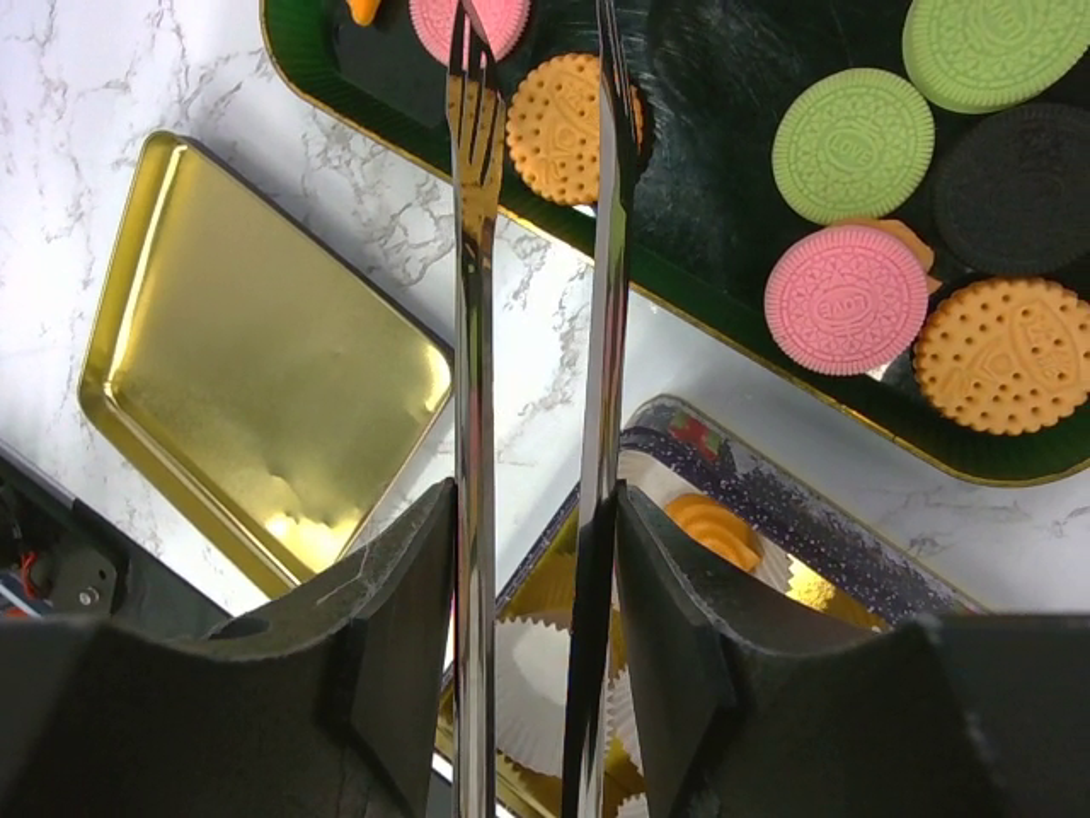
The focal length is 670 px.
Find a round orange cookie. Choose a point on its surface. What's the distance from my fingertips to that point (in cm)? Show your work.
Where the fingertips would meet: at (533, 504), depth ≈ 14.9 cm
Round orange cookie: at (571, 128), depth ≈ 22.1 cm
Ahead = object depth − fingertip depth = 22.1 − 14.9 = 7.2 cm
Right of the fingertips ≈ 1.2 cm
Down from the fingertips ≈ -11.5 cm
Total distance = √(ahead² + right² + down²) = √(7.2² + 1.2² + (-11.5)²) = 13.6 cm
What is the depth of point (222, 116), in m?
0.290
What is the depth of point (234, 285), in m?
0.310
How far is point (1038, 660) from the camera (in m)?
0.032
